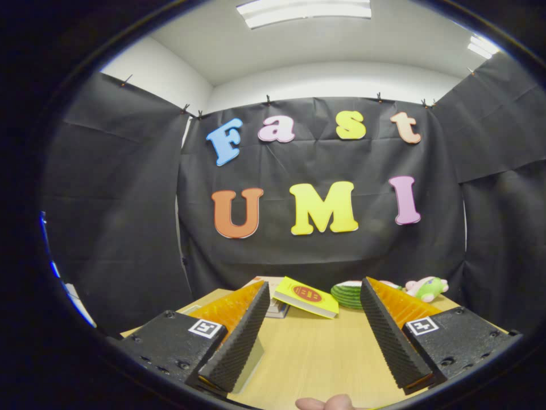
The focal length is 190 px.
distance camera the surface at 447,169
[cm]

72.6cm

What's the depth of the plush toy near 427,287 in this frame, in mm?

445mm

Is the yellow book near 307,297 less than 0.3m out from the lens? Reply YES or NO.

NO

